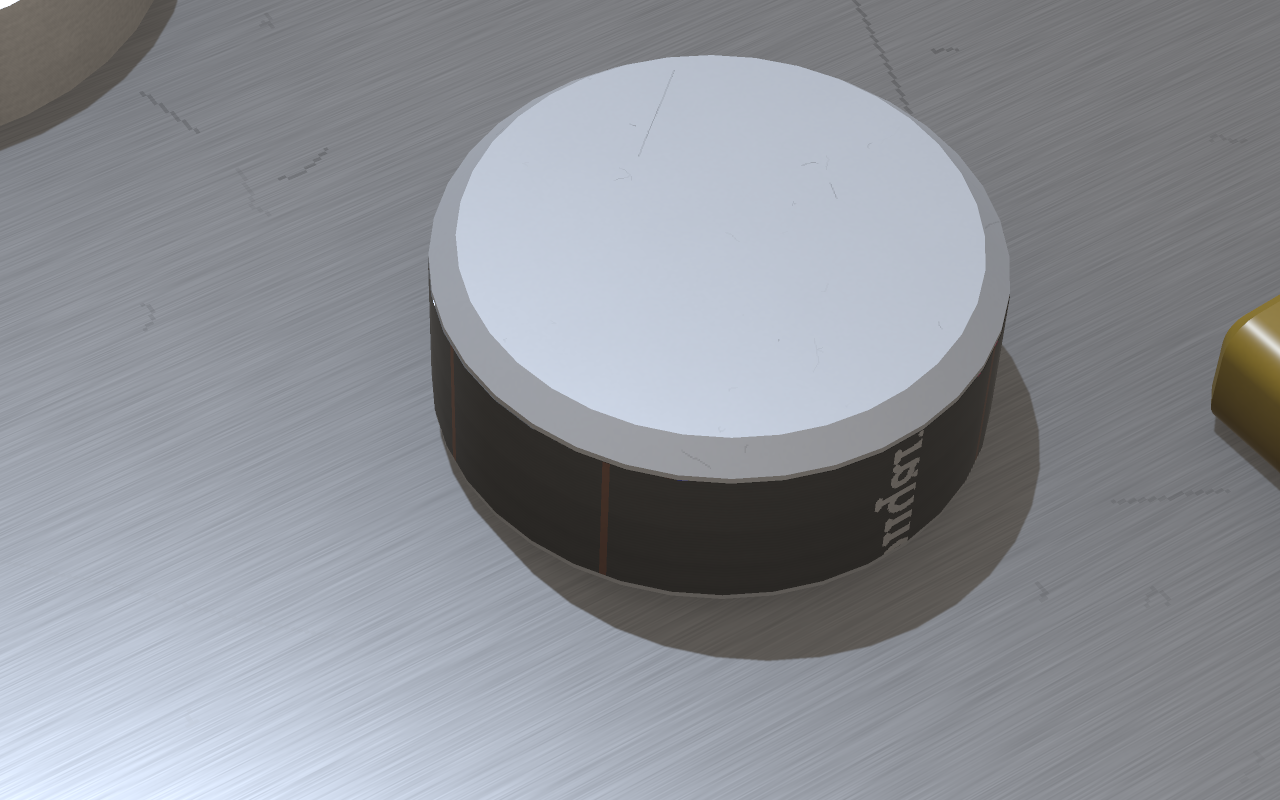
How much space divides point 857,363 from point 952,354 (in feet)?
0.045

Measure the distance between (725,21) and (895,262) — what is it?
0.099 m

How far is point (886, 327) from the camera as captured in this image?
0.450 metres

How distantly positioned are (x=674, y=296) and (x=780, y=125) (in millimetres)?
39

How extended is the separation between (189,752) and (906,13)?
0.623ft

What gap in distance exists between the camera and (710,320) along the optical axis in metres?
0.450

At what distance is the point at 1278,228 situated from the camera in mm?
515

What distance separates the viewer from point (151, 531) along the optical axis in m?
0.467

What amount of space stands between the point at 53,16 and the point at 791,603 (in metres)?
0.158

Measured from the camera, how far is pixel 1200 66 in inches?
21.24

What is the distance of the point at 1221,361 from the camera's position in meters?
0.475

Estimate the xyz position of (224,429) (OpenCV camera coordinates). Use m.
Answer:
(-0.063, 0.004, 0.480)

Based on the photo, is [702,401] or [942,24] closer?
[702,401]

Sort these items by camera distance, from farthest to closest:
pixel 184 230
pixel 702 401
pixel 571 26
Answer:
pixel 571 26
pixel 184 230
pixel 702 401

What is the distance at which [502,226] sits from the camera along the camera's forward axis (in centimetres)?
46.1

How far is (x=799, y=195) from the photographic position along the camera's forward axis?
46.7cm

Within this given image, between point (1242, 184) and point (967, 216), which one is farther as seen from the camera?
point (1242, 184)

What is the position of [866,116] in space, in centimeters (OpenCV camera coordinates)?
(3.4, -4.3, 47.9)

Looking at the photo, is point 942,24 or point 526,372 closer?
point 526,372

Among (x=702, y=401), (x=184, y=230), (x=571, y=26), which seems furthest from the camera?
(x=571, y=26)

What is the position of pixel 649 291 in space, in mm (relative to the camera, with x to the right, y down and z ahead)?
(1, -15, 454)

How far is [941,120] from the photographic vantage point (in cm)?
52.9

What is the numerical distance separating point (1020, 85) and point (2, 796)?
0.691 feet
